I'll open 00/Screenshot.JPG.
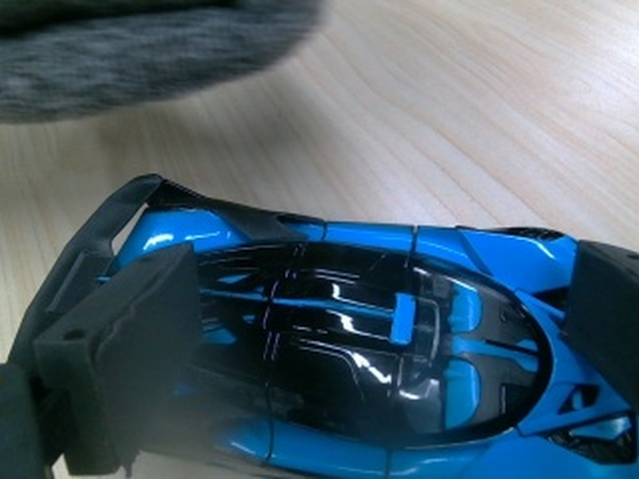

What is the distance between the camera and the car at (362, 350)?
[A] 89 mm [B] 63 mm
[A]
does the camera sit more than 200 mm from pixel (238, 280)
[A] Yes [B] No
[B]
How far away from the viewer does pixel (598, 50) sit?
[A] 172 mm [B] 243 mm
[A]
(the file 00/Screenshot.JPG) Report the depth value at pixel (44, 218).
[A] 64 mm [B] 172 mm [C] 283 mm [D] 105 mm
[B]
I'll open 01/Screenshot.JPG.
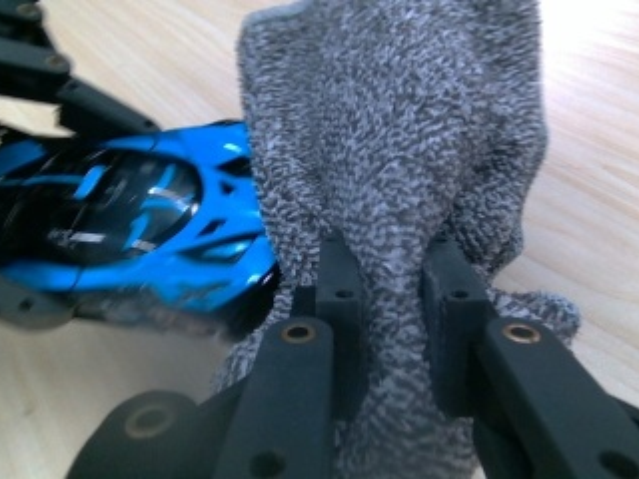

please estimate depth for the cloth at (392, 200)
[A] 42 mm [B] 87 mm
[B]
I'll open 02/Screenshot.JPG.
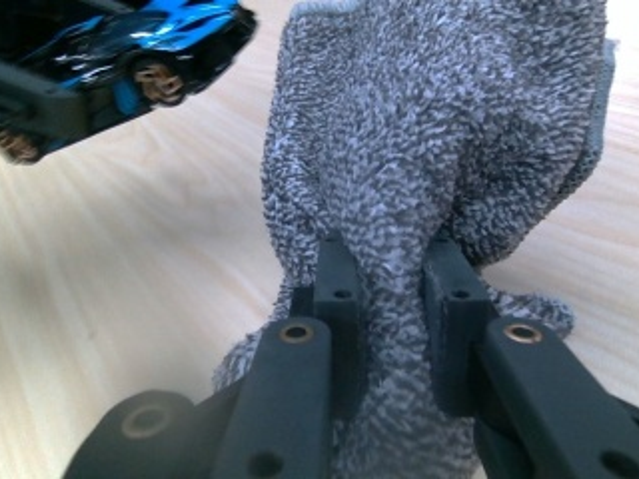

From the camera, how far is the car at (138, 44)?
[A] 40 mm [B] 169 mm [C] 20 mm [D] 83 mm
[B]
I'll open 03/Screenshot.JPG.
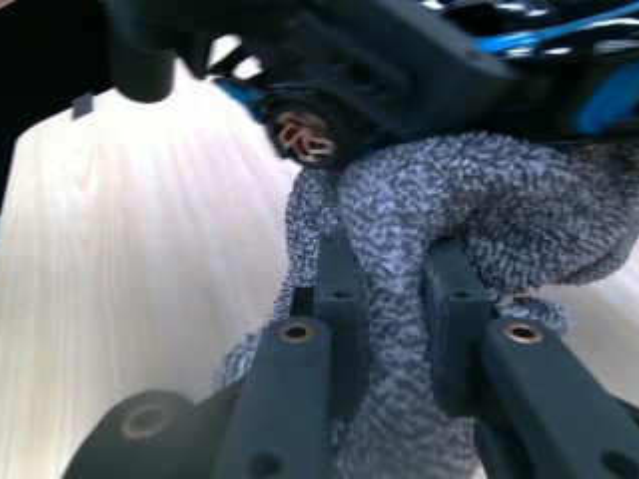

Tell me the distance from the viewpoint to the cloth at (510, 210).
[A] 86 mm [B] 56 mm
[A]
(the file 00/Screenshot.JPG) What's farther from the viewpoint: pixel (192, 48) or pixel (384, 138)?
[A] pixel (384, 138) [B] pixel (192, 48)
[A]
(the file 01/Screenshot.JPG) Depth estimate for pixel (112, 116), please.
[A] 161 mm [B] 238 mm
[A]
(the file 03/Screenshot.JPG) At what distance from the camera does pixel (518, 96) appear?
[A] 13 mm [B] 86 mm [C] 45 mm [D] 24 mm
[B]
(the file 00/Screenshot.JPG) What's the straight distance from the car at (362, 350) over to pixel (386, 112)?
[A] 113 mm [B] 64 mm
[A]
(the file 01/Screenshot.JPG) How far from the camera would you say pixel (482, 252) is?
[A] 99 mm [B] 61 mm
[A]
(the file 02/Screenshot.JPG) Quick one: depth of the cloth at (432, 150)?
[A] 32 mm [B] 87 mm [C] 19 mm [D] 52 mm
[B]
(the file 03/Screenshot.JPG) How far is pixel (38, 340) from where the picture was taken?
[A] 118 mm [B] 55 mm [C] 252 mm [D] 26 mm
[C]
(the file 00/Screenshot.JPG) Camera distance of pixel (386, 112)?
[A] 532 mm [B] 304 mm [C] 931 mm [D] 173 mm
[D]
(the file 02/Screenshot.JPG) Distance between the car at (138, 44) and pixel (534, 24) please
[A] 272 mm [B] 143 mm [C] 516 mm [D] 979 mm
[B]
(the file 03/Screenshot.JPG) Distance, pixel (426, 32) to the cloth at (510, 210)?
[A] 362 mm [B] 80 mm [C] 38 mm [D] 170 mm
[C]
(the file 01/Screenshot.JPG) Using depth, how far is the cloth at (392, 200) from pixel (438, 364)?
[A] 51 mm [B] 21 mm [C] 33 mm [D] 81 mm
[C]
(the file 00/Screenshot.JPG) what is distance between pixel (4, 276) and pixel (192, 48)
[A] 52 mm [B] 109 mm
[B]
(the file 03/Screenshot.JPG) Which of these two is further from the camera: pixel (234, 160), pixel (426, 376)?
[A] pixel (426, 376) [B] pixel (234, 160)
[B]
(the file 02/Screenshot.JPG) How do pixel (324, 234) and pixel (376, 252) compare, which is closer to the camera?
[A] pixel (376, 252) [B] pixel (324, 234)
[A]
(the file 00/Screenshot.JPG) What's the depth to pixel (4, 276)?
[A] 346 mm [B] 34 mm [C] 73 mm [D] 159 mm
[D]
